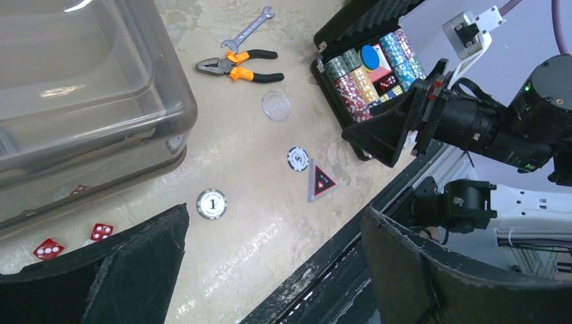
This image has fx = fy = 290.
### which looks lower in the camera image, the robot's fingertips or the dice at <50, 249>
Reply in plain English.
In the camera image, the dice at <50, 249> appears lower than the robot's fingertips.

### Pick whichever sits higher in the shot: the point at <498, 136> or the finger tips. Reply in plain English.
In the shot, the point at <498, 136> appears higher than the finger tips.

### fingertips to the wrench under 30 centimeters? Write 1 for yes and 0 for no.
0

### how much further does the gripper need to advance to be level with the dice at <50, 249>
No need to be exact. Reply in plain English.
Around 4 centimeters to go.

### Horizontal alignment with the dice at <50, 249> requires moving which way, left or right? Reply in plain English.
Left, I think.

